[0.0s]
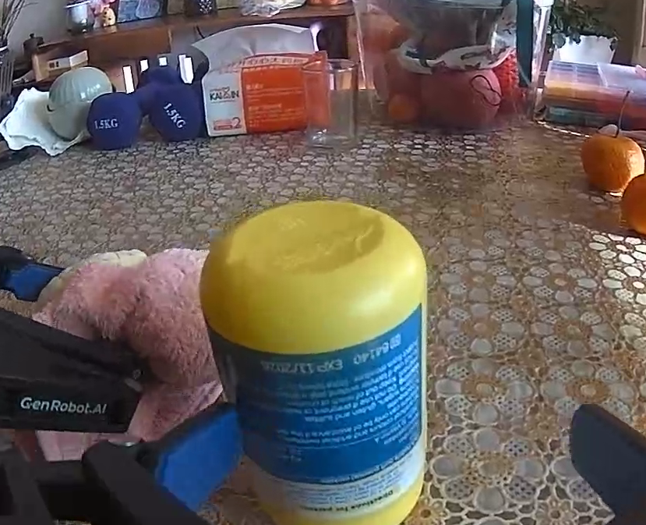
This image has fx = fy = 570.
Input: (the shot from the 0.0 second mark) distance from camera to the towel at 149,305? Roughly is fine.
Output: 203 millimeters.
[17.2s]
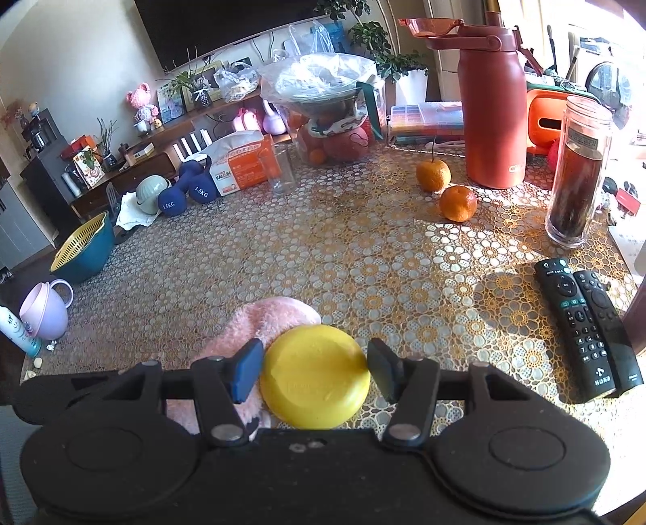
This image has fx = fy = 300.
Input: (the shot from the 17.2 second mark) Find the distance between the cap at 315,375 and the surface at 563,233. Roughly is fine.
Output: 342 millimeters.
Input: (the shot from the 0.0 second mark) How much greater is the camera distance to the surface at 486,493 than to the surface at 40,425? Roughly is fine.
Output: 40 millimeters.
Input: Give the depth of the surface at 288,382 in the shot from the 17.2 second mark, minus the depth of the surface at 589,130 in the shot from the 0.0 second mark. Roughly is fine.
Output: -419 millimeters.
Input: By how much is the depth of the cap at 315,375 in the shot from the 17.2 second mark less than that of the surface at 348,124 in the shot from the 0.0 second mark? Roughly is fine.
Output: 389 millimeters.
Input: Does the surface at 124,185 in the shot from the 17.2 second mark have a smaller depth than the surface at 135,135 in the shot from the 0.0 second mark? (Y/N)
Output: N.
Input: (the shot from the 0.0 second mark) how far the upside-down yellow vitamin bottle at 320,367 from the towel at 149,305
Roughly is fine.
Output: 92 millimeters.
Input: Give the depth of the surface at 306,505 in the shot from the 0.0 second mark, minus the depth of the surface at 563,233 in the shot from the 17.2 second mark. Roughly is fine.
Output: -105 millimeters.
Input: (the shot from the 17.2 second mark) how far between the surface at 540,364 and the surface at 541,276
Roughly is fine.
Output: 97 millimeters.
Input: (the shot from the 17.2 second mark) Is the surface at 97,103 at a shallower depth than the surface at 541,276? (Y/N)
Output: N.
